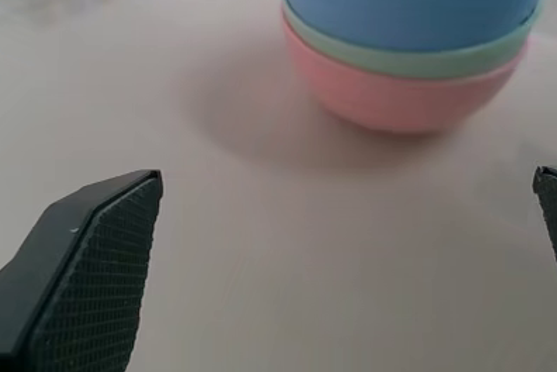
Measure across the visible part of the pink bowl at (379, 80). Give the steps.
Real span ≈ 9.3 cm
Opposite edges: (301, 74), (496, 91)
Span in the image = √((496 - 301)² + (91 - 74)²) = 196 px
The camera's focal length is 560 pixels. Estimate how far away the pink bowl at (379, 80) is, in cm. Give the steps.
Depth = focal length · real span / span in the image = 560 · 9.3 / 196 = 26.6 cm
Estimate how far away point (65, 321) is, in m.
0.064
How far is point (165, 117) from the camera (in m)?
0.306
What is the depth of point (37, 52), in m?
0.352
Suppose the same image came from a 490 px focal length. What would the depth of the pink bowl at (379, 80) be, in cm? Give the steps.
Depth = focal length · real span / span in the image = 490 · 9.3 / 196 = 23.2 cm
